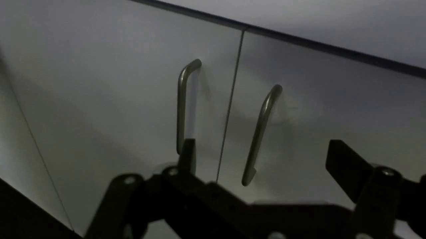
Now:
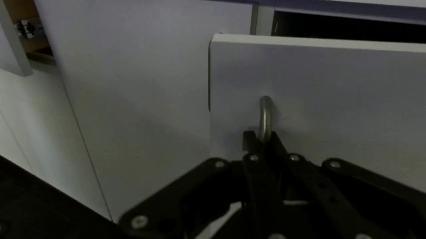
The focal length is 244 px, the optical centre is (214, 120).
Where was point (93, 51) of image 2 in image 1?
[41, 54]
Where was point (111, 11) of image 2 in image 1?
[60, 9]
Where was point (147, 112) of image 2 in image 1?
[108, 132]
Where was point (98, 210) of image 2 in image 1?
[58, 218]
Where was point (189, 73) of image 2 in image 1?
[157, 99]
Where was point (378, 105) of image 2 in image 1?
out of view
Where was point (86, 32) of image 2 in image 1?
[30, 29]
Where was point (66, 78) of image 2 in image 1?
[12, 79]
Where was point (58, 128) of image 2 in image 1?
[8, 130]
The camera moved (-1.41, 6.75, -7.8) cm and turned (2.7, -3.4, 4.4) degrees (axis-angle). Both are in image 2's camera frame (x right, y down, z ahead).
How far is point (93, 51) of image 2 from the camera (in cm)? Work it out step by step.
Match in image 1: (41, 54)
Lens distortion: small
Without the rotation = (41, 54) rotated by (-2.7, 3.4, -4.4) degrees = (60, 81)
Disparity in x = 60 - 93 = -33 px
Pixels from centre = 60 - 214 = -154 px
Depth = (focal length × move right - pixels from centre × move ahead) / disparity = (244 × (-1.41) - (-154) × (-7.8)) / (-33) = (-344.04 - 1201.2) / (-33) = -1545.24 / (-33) = 46.8 cm
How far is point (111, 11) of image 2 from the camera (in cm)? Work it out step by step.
Match in image 1: (60, 9)
Lens distortion: small
Without the rotation = (60, 9) rotated by (-2.7, 3.4, -4.4) degrees = (75, 37)
Disparity in x = 75 - 111 = -36 px
Pixels from centre = 75 - 214 = -139 px
Depth = (focal length × move right - pixels from centre × move ahead) / disparity = (244 × (-1.41) - (-139) × (-7.8)) / (-36) = (-344.04 - 1084.2) / (-36) = -1428.24 / (-36) = 39.7 cm
